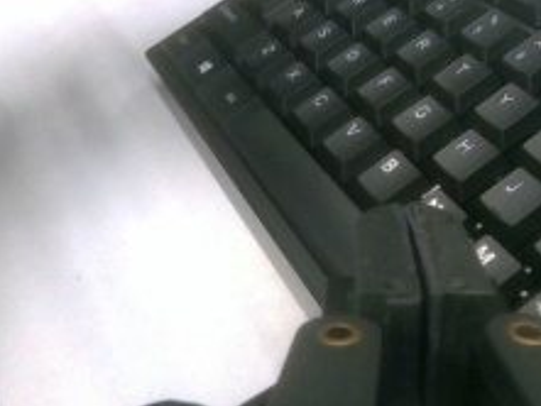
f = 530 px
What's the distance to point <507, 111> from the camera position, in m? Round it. Somewhere near 0.14 metres.
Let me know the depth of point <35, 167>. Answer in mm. Its depth is about 236 millimetres.
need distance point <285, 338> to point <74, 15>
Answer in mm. Estimated: 232 millimetres.
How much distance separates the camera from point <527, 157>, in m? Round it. It's roughly 0.13 metres from the lens.
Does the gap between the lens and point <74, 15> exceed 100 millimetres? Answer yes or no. Yes
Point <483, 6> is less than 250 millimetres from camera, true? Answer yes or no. Yes
